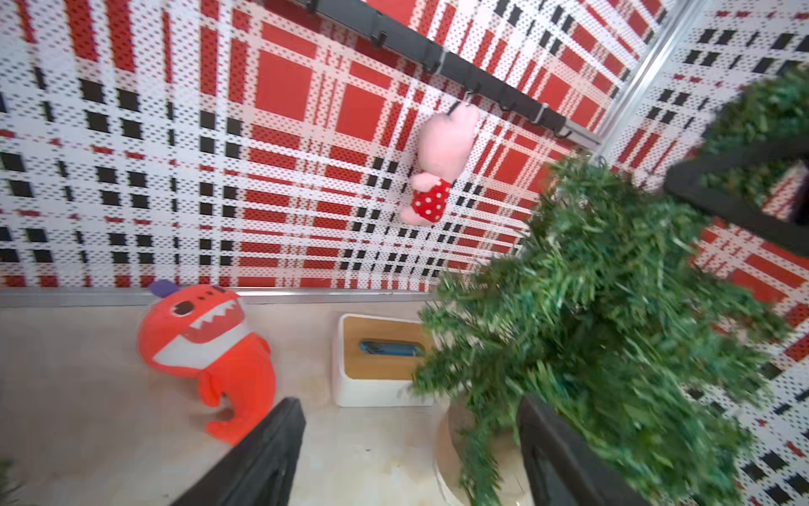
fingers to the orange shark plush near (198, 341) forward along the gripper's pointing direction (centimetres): 19.5
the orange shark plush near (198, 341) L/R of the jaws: left
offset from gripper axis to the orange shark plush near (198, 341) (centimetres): 25.2 to the left, 15.7 down
